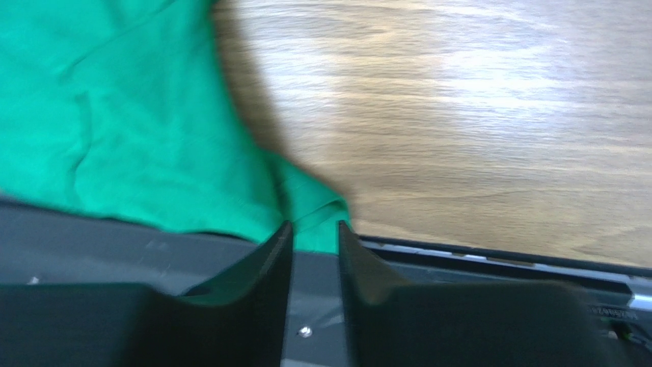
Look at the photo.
**Is the gripper currently to the right of the green cloth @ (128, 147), so that it must move left? Reply YES or NO.**
YES

**How much reach is still needed along the approach axis to get level with the green cloth? Round it.**
approximately 6 centimetres

